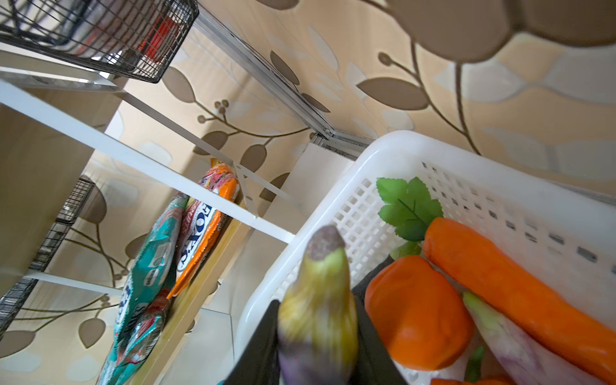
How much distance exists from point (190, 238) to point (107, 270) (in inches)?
18.16

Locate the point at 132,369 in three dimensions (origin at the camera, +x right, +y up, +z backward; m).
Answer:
(-0.198, -0.185, -0.234)

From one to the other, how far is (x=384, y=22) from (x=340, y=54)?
3.59 inches

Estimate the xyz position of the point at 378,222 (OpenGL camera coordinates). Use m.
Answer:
(0.065, -0.034, -0.225)

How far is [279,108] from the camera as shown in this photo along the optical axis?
1.822 ft

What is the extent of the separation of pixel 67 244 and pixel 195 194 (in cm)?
52.9

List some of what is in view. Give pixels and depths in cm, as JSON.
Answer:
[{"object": "purple eggplant", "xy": [316, 320], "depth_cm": 6.6}, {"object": "carrot", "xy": [516, 283], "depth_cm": 12.4}]

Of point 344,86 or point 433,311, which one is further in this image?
point 344,86

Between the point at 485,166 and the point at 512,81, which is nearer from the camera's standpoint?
the point at 485,166

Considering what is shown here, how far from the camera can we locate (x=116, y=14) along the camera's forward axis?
19.1 cm

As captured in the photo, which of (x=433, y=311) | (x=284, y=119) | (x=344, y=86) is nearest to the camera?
(x=433, y=311)

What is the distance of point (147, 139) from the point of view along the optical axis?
46.3 centimetres

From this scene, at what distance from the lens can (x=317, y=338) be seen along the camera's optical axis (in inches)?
2.59

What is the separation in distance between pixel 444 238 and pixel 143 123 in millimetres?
564

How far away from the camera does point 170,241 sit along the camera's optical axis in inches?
8.62

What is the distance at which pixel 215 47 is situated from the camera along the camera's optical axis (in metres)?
0.461

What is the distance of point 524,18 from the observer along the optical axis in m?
0.121

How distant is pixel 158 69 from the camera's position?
0.969 feet
